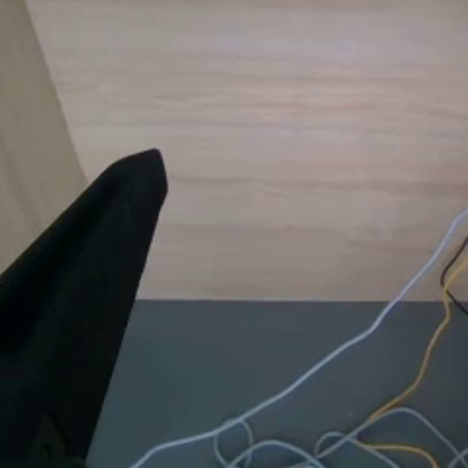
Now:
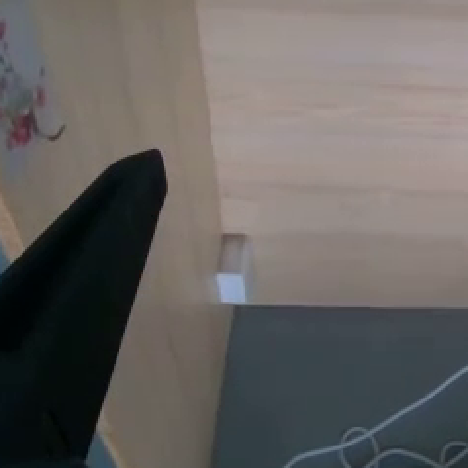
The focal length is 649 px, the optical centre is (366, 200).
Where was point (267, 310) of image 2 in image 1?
[158, 300]
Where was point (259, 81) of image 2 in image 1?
[99, 70]
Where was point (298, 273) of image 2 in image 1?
[183, 263]
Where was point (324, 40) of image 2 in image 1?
[153, 29]
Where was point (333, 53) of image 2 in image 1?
[166, 43]
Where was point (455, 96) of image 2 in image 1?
[297, 85]
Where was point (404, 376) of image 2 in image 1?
[286, 366]
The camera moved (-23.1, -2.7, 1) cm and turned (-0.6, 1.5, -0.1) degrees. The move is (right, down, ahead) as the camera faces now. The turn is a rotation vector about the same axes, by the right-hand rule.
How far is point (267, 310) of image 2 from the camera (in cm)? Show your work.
Match in image 1: (158, 300)
Lens distortion: small
Without the rotation = (158, 300) rotated by (0.6, -1.5, 0.1) degrees = (139, 294)
Disparity in x = 139 − 267 = -128 px
Pixels from centre = 139 − 366 = -227 px
Depth = (focal length × move right − pixels from centre × move ahead) ÷ disparity = (649 × (-23.1) − (-227) × 1) ÷ (-128) = (-14991.9 − (-227)) ÷ (-128) = -14764.9 ÷ (-128) = 115.4 cm
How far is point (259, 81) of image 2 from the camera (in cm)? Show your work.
Match in image 1: (99, 70)
Lens distortion: small
Without the rotation = (99, 70) rotated by (0.6, -1.5, 0.1) degrees = (79, 61)
Disparity in x = 79 − 259 = -180 px
Pixels from centre = 79 − 366 = -287 px
Depth = (focal length × move right − pixels from centre × move ahead) ÷ disparity = (649 × (-23.1) − (-287) × 1) ÷ (-180) = (-14991.9 − (-287)) ÷ (-180) = -14704.9 ÷ (-180) = 81.7 cm
